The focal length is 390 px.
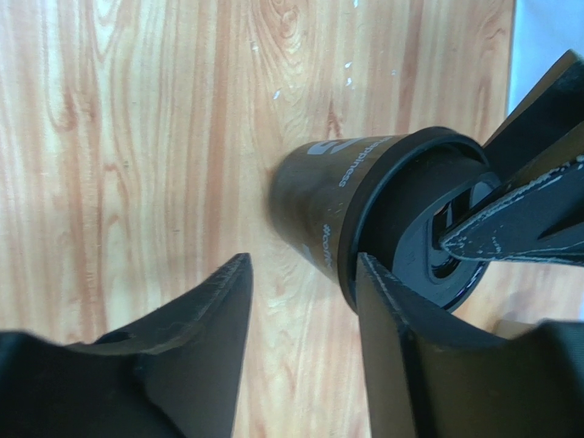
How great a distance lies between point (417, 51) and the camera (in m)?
0.269

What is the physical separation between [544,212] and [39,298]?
0.700ft

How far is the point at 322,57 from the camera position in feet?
0.755

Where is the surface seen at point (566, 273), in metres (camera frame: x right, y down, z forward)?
(0.362, 0.072, 0.505)

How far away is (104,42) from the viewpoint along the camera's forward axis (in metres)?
0.170

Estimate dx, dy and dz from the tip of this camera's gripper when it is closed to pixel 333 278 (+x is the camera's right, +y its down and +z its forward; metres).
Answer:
(0.014, 0.009, 0.018)

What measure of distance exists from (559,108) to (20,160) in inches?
9.02

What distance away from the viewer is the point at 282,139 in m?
0.229

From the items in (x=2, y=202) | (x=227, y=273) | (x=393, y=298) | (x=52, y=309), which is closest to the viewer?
(x=393, y=298)

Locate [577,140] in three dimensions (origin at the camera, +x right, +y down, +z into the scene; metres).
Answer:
(0.091, -0.025, 0.122)

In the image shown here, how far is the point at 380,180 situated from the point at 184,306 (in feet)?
0.284

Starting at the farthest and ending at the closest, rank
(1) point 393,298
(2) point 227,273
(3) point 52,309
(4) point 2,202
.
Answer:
(3) point 52,309
(4) point 2,202
(2) point 227,273
(1) point 393,298

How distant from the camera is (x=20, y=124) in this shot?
0.162 metres

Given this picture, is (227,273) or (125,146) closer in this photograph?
(227,273)

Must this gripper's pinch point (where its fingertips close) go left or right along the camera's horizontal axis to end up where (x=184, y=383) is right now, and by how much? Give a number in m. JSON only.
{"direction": "left", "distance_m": 0.023}

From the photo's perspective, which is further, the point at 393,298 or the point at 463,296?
the point at 463,296

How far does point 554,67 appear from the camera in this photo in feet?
0.552

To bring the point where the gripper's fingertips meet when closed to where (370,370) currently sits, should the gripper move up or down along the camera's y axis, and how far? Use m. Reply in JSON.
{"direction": "down", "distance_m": 0.026}

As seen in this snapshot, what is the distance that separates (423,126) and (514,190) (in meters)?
0.166

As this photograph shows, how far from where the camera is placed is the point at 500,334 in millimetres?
427

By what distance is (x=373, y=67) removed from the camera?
0.252 m

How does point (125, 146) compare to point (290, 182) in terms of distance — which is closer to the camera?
point (125, 146)

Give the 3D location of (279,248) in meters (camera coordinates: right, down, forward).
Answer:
(-0.008, 0.018, 0.246)

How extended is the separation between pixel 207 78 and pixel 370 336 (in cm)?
15.1

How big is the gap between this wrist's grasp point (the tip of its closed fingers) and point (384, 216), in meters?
0.036

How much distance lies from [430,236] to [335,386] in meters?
0.196

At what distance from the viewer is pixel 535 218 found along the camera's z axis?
14.0 centimetres
